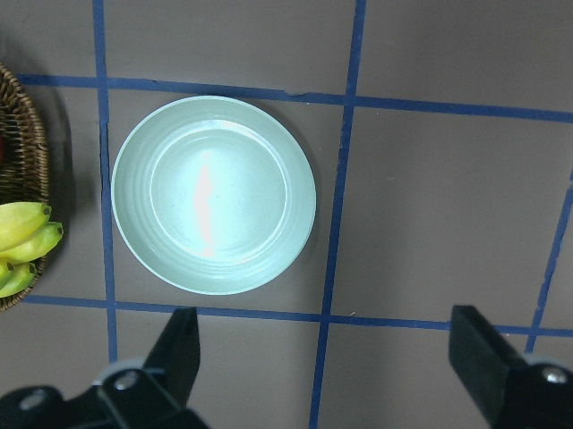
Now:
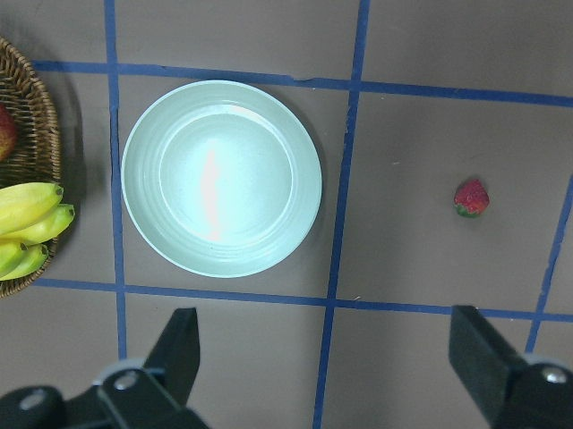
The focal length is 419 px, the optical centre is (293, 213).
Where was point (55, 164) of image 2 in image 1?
[44, 181]
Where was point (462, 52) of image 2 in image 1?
[457, 67]
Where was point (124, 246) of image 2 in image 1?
[114, 262]
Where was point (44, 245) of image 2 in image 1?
[32, 263]
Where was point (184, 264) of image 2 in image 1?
[176, 282]
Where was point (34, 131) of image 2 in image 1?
[21, 147]
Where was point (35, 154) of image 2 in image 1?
[23, 169]
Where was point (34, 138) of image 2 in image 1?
[22, 154]
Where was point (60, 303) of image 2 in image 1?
[49, 320]
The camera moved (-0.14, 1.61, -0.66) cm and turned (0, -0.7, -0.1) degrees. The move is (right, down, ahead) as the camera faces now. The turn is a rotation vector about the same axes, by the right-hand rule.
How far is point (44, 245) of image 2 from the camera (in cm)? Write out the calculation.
Same point in image 1: (32, 263)
Lens distortion: small
With the camera's turn undone = (32, 263) rotated by (0, 0.7, 0.1) degrees = (39, 262)
Disparity in y = 262 - 245 = 17 px
Pixels from centre = 262 - 213 = 49 px
Depth = (focal length * move down - pixels from centre * move ahead) / disparity = (419 * 1.61 - 49 * (-0.66)) / 17 = (674.59 - (-32.34)) / 17 = 706.93 / 17 = 41.6 cm
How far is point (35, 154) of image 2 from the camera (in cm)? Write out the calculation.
Same point in image 1: (23, 169)
Lens distortion: small
With the camera's turn undone = (23, 169) rotated by (0, 0.7, 0.1) degrees = (30, 169)
Disparity in y = 169 - 154 = 15 px
Pixels from centre = 169 - 213 = -44 px
Depth = (focal length * move down - pixels from centre * move ahead) / disparity = (419 * 1.61 - (-44) * (-0.66)) / 15 = (674.59 - 29.04) / 15 = 645.55 / 15 = 43.0 cm
